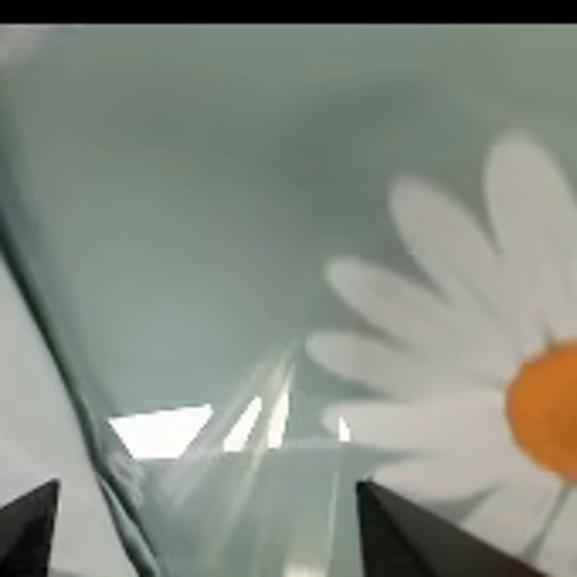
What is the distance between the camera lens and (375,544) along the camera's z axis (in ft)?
0.592

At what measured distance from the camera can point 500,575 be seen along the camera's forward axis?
140mm

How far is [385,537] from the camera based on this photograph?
17.4 cm

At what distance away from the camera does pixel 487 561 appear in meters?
0.146
